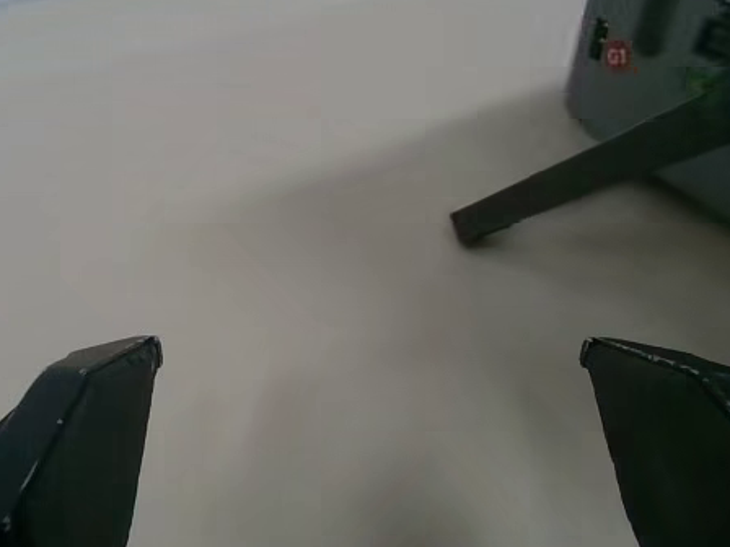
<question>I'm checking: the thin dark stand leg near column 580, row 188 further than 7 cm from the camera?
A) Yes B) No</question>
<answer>A) Yes</answer>
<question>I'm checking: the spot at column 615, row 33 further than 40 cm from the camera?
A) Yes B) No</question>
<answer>B) No</answer>
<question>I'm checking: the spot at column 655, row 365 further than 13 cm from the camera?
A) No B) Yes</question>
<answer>A) No</answer>
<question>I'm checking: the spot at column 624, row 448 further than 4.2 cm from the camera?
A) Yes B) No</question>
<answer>A) Yes</answer>
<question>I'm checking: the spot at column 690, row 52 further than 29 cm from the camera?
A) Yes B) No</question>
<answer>B) No</answer>
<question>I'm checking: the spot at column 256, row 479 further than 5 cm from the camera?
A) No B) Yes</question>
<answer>B) Yes</answer>
